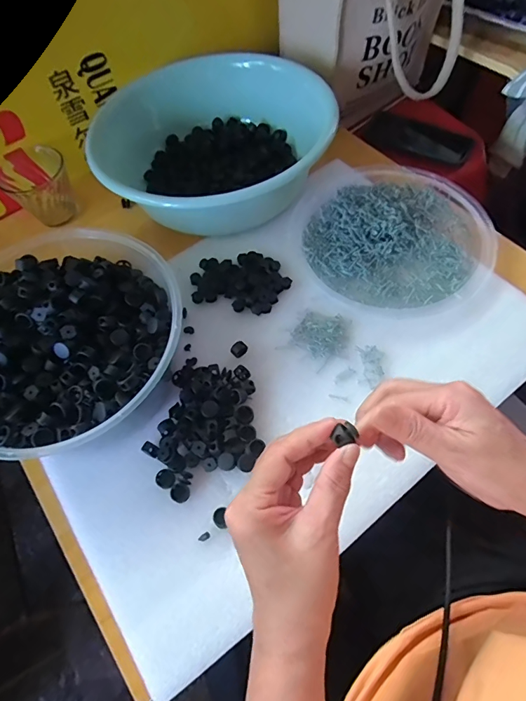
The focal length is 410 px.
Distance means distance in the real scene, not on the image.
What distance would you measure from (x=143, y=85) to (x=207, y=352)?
38.4 cm

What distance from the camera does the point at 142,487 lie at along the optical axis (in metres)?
0.409

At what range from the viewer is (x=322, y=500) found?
25.4cm

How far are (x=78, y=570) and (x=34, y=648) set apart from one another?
61.1 cm

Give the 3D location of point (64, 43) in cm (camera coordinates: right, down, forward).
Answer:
(-36.1, -55.7, 74.8)

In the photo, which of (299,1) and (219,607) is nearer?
(219,607)

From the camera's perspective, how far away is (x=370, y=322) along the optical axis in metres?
0.473

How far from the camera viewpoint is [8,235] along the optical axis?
64.2 centimetres

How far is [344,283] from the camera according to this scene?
1.628ft

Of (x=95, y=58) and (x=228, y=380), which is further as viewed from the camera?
(x=95, y=58)

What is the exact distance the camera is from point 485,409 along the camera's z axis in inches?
10.46

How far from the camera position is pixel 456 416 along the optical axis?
268mm

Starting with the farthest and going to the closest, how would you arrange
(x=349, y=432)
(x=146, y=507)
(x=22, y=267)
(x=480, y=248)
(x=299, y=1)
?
(x=299, y=1), (x=480, y=248), (x=22, y=267), (x=146, y=507), (x=349, y=432)

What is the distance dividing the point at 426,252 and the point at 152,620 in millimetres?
491

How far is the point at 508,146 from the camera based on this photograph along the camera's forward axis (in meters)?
0.773

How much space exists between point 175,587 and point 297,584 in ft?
0.604

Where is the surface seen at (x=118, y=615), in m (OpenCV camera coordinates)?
(-0.128, 0.234, 0.365)

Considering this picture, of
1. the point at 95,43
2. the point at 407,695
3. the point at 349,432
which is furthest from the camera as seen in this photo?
the point at 95,43

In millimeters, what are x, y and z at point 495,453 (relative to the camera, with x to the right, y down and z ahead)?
(144, 64, 256)

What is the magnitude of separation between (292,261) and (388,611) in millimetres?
422

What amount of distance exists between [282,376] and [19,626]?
495 mm

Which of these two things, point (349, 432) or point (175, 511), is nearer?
point (349, 432)

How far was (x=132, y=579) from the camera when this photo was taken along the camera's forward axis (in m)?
0.376
